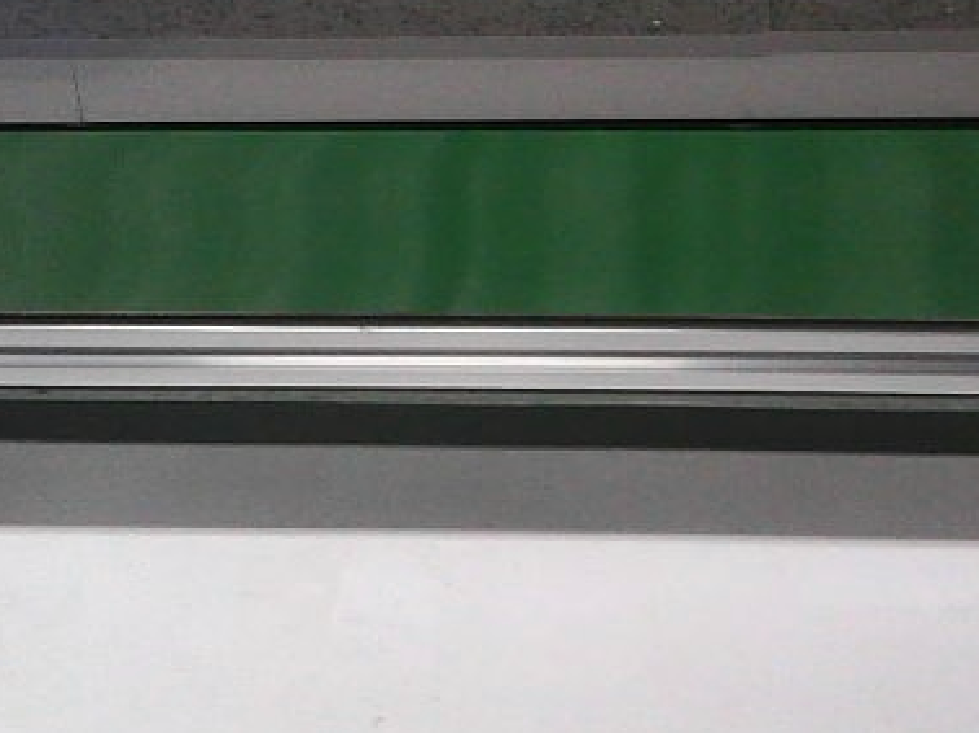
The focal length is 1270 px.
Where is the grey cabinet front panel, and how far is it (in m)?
(832, 78), 0.679 m
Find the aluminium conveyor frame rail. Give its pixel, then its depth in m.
(765, 361), 0.360 m
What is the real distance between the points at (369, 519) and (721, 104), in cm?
37.3
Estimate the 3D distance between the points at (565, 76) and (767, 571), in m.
0.382
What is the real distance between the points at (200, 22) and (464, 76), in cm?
14.1
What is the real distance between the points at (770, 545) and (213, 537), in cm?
16.5
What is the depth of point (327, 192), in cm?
44.2
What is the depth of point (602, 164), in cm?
46.0
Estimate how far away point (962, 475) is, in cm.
40.0
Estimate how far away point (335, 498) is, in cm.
39.4
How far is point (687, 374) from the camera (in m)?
0.363
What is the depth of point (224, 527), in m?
0.383
